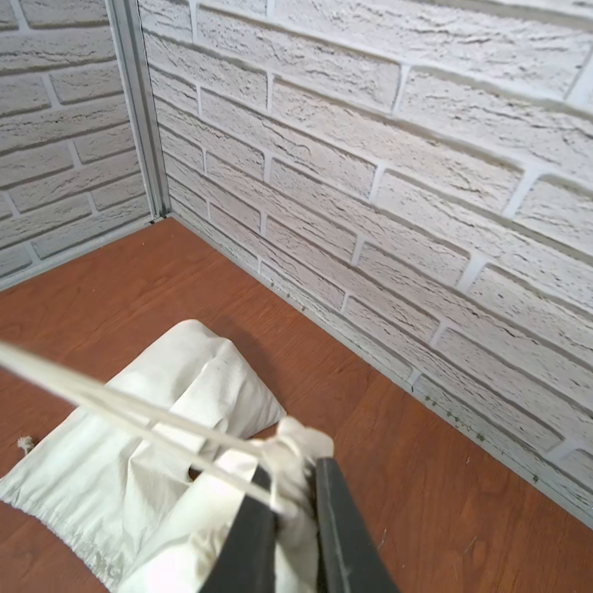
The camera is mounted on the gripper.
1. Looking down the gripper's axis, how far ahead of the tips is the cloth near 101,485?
About 0.144 m
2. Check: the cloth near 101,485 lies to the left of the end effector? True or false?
True
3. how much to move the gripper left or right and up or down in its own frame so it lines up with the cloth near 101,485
0.192 m left, 0.209 m down
